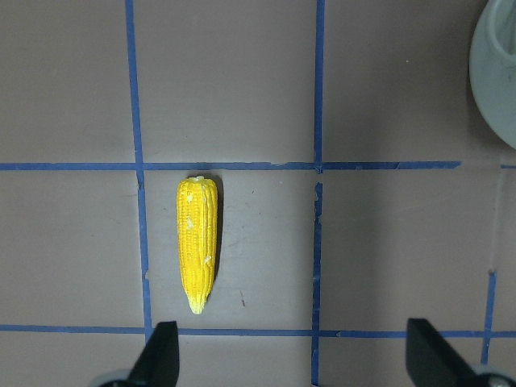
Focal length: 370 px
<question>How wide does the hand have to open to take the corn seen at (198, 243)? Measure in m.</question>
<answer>0.050 m</answer>
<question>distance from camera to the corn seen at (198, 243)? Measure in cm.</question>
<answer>47.7 cm</answer>
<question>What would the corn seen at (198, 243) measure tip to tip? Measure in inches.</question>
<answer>7.4 in</answer>
